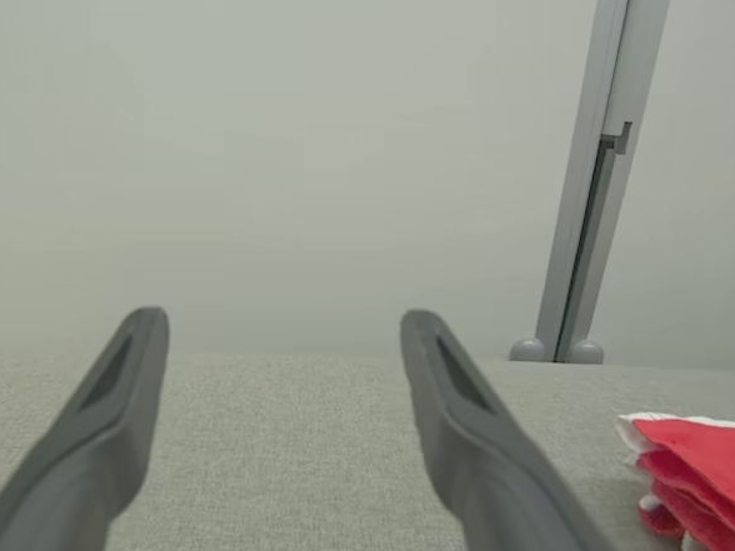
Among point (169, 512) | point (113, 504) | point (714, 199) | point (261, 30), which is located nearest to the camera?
point (113, 504)

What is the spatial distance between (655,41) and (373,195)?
1.068 feet

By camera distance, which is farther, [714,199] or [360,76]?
[714,199]

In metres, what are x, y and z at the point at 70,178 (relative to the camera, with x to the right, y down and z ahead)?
(-0.348, -0.115, 0.687)

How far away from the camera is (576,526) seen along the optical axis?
2.72 inches

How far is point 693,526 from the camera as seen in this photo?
0.258 metres

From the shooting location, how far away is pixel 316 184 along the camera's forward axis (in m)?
0.699

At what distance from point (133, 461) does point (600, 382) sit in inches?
16.75

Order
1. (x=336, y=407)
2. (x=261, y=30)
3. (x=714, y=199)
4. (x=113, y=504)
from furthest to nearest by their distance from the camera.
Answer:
(x=714, y=199) > (x=261, y=30) > (x=336, y=407) > (x=113, y=504)

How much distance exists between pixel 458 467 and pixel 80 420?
0.161ft

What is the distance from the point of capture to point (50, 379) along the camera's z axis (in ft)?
1.380

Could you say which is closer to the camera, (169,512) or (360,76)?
(169,512)

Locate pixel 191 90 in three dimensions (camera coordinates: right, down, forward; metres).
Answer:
(-0.192, -0.202, 0.655)

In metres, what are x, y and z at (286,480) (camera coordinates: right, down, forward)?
(-0.043, 0.109, 0.321)

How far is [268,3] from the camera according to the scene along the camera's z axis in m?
0.625

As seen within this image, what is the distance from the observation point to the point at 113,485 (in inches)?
2.90

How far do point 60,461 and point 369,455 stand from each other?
0.952ft

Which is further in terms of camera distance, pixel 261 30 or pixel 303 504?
pixel 261 30

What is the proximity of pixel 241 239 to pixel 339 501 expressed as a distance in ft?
1.515

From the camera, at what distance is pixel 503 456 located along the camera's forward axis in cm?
7.7

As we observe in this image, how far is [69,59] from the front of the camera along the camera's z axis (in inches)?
25.09

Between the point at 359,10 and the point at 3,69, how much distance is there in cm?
39.5

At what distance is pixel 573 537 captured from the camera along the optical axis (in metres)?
0.068
